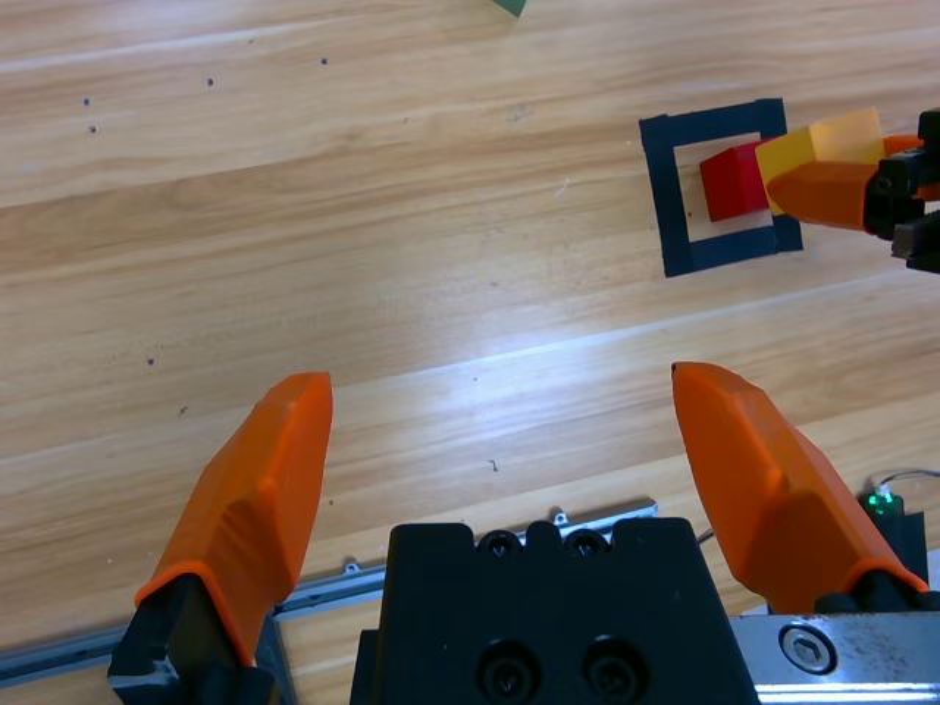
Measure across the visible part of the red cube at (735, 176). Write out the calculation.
Real size ≈ 4.0 cm
Endpoints: (729, 148), (743, 213)
Apparent size = √((743 − 729)² + (213 − 148)²) = 66 px
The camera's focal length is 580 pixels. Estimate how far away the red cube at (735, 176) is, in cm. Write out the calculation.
Depth = focal length × real size ÷ apparent size = 580 × 4.0 ÷ 66 = 35.2 cm
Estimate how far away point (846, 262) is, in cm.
39.5
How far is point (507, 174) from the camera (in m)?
0.360
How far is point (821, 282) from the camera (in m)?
0.393
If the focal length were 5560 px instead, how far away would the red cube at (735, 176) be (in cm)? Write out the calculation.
Depth = focal length × real size ÷ apparent size = 5560 × 4.0 ÷ 66 = 337.0 cm
